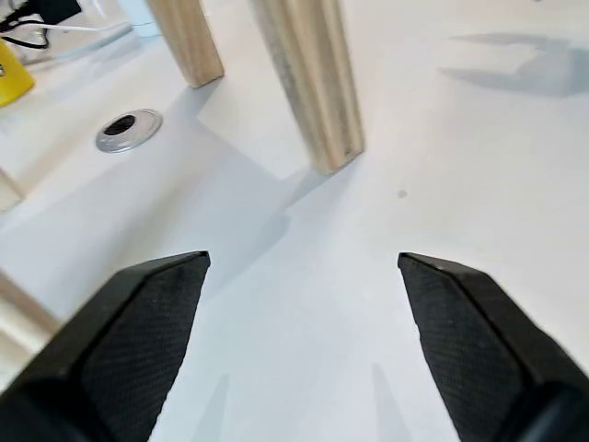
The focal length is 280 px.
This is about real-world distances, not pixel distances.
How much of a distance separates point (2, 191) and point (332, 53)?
0.31 meters

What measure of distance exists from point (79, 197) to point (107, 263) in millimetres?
84

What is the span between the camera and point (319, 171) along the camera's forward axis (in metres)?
0.19

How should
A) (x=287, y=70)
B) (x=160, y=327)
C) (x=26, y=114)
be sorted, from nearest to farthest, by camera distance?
(x=160, y=327) < (x=287, y=70) < (x=26, y=114)

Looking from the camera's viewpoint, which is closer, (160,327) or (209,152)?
(160,327)

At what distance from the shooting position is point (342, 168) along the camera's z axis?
0.19 metres

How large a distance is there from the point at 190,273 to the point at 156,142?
0.21 m

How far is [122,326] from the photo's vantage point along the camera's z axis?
57 millimetres

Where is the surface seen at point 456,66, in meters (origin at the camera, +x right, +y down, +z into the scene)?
(0.128, -0.143, 0.230)

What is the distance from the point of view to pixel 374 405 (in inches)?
4.52

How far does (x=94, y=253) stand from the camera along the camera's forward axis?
0.613 feet

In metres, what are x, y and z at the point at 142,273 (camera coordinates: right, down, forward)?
(-0.039, 0.008, 0.070)

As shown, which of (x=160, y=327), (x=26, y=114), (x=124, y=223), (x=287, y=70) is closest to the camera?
(x=160, y=327)

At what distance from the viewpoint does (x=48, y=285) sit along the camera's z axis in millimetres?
177

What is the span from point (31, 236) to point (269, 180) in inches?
7.22

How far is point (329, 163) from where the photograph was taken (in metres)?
0.19

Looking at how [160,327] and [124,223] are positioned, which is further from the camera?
[124,223]

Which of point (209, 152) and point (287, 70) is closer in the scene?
point (287, 70)

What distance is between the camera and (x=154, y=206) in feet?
0.67

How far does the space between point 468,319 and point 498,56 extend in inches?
10.58

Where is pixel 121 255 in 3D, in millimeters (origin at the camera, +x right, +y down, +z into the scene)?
(-116, 10, 182)

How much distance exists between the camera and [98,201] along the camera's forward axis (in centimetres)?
21.7
